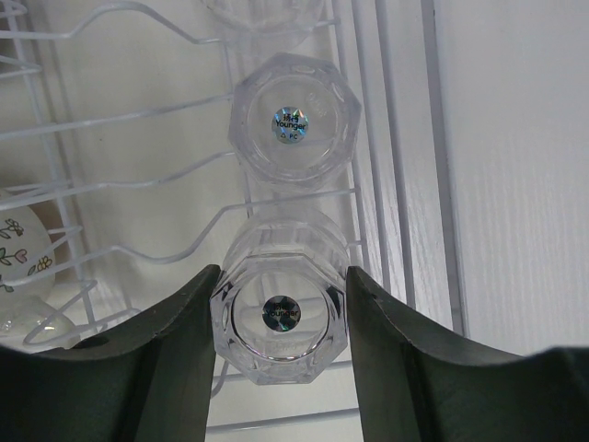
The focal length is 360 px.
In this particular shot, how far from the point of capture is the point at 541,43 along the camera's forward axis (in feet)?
0.67

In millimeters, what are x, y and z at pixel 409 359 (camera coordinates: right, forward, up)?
(24, 76, -29)

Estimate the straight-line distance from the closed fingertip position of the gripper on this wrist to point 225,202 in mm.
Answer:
92

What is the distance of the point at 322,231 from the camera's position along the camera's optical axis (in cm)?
14.8

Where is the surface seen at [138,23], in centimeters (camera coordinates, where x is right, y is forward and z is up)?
(-9.2, 21.0, 11.8)

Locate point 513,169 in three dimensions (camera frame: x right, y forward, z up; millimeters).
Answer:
(133, 217, 33)

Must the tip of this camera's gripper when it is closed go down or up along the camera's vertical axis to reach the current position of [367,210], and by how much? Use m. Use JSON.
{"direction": "up", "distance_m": 0.029}

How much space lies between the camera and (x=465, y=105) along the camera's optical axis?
0.21 metres

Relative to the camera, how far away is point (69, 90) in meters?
0.22

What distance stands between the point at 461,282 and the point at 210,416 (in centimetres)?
19.3

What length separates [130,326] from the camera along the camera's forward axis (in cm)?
8.6

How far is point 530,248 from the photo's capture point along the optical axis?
0.736 ft

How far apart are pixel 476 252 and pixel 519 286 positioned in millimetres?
37

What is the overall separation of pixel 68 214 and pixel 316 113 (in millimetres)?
186

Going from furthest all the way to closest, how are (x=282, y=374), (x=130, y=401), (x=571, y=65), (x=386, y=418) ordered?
(x=571, y=65)
(x=282, y=374)
(x=386, y=418)
(x=130, y=401)

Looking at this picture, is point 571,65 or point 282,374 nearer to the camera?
point 282,374

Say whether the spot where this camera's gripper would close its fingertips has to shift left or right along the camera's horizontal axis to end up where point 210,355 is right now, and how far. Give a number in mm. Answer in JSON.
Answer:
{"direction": "left", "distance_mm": 26}

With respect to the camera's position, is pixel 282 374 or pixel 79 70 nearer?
pixel 282 374

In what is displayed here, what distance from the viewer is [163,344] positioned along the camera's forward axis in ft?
0.27

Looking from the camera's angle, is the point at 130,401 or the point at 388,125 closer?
the point at 130,401

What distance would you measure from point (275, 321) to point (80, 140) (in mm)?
180

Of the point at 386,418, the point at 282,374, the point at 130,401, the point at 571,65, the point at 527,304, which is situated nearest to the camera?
the point at 130,401

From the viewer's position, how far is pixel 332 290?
0.12m

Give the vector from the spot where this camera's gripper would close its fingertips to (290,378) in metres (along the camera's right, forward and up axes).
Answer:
(0.002, -0.024, -0.034)

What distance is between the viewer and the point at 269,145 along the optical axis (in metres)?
0.13

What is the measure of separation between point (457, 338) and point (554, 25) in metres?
0.22

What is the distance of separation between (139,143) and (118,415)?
0.628 ft
